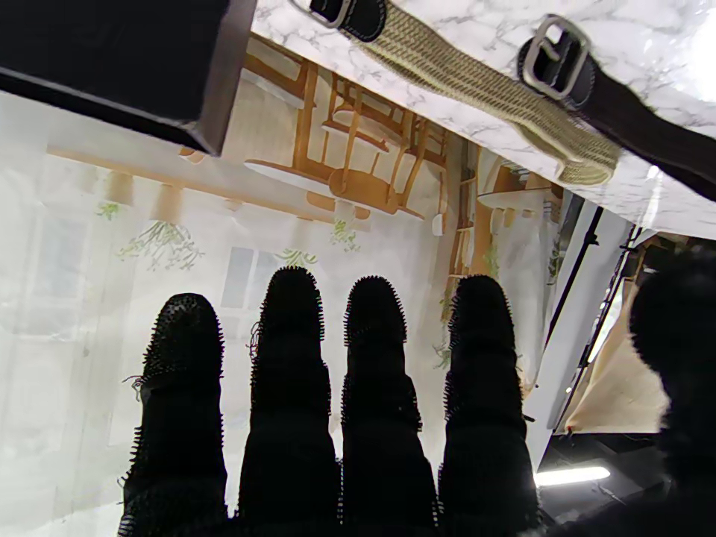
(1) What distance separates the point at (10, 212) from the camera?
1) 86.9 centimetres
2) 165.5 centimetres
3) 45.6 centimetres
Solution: 3)
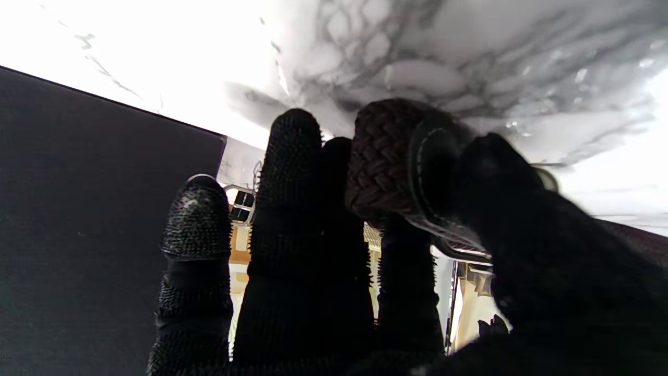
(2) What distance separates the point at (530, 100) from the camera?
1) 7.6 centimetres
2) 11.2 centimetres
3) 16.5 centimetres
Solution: 1)
